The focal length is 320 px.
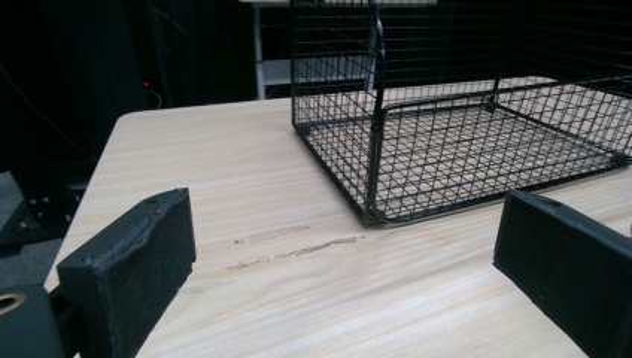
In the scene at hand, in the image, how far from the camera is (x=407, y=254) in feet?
0.746

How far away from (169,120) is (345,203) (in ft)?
0.963

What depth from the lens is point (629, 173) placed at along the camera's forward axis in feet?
1.084

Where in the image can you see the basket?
(461,127)

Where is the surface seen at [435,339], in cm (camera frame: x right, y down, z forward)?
(6.5, 8.6, 17.2)

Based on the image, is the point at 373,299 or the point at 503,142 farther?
the point at 503,142

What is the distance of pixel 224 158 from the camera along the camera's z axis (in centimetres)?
34.4

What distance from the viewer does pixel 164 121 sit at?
0.434 metres

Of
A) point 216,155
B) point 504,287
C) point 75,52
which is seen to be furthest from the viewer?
point 75,52

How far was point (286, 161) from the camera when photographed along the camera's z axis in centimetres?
34.1

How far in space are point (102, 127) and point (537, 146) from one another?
1285mm

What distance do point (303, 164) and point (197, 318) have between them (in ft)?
0.617

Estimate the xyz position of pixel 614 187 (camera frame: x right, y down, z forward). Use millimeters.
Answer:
(289, 8, 308)

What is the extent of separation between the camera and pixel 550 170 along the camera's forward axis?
1.082ft

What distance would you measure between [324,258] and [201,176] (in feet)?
0.515

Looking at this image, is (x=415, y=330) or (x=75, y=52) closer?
(x=415, y=330)

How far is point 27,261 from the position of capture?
3.153 feet

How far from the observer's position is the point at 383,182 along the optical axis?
305 millimetres
